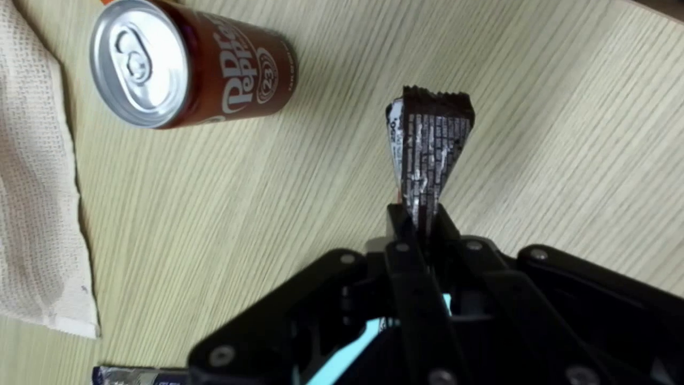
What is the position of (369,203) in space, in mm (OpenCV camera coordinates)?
(16, 11, 262)

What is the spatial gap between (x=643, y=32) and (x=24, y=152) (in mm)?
449

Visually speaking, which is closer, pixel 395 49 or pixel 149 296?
pixel 395 49

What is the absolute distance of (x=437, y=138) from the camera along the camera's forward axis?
5.72 inches

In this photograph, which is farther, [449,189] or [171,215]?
[171,215]

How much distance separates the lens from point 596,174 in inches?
8.43

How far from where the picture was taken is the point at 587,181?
0.216m

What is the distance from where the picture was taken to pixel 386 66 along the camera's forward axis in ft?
0.774

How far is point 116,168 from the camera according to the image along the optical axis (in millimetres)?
327

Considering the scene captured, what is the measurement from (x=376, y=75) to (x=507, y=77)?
75 mm

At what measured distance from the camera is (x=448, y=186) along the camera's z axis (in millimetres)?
242

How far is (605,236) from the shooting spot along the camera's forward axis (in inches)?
8.68

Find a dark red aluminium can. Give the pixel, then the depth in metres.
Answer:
(203, 64), 0.169 metres

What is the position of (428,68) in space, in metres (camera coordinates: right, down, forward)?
(0.049, -0.070, 0.228)

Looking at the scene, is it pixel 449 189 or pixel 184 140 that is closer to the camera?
pixel 449 189

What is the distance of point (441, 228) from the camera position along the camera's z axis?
0.472 feet

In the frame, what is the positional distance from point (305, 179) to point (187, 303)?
166mm

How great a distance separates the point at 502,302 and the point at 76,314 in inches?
17.16
